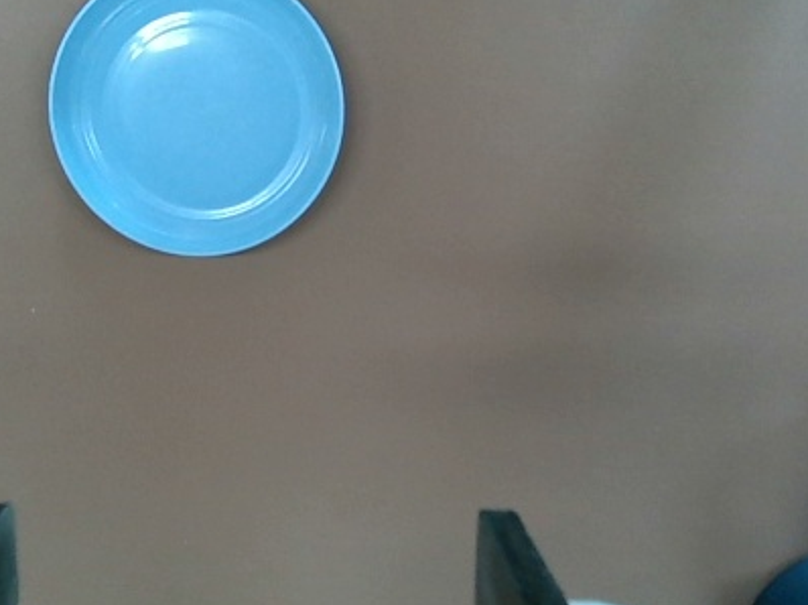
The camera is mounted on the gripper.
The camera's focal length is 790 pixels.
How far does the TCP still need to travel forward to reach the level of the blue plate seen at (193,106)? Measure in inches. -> That'd be 15.8 inches.
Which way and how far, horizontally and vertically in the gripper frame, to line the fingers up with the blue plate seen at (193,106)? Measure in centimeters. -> Move the gripper 6.3 centimeters to the left and 10.9 centimeters up.
